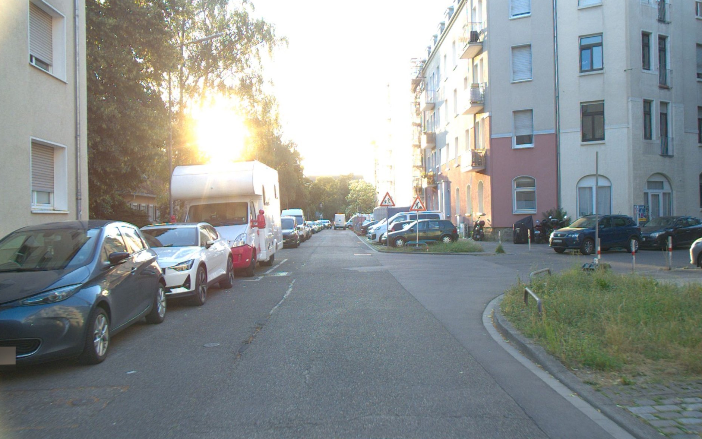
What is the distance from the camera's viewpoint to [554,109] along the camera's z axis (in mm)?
32876

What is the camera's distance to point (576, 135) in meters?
32.4

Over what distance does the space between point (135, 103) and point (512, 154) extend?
2036 cm

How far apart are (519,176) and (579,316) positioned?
2639 cm

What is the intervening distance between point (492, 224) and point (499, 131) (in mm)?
5039

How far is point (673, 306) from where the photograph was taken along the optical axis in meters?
8.34

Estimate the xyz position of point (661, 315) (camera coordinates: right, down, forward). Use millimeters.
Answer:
(4181, 1230, 8065)

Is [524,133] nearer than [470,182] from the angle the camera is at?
Yes

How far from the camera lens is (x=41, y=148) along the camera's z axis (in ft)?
47.1

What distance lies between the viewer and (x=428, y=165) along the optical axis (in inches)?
2325

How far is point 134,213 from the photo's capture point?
38796 millimetres

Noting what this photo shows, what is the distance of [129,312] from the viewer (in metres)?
7.68

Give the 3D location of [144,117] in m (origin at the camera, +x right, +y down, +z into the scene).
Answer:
(-7.60, -3.58, 22.21)

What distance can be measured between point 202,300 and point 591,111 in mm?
30924

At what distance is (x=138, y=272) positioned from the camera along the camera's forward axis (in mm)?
8163

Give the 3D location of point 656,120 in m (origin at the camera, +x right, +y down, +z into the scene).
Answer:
(16.39, -5.03, 32.15)

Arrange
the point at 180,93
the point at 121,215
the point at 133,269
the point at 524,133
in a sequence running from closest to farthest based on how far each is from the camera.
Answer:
the point at 133,269
the point at 180,93
the point at 524,133
the point at 121,215

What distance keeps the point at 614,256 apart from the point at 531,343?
18240 millimetres

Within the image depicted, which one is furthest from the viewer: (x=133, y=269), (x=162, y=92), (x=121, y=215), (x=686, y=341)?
(x=121, y=215)

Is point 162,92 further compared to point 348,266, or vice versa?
point 162,92

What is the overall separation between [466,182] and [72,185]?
30484 millimetres

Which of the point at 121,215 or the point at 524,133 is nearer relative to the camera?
the point at 524,133

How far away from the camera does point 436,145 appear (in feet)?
176
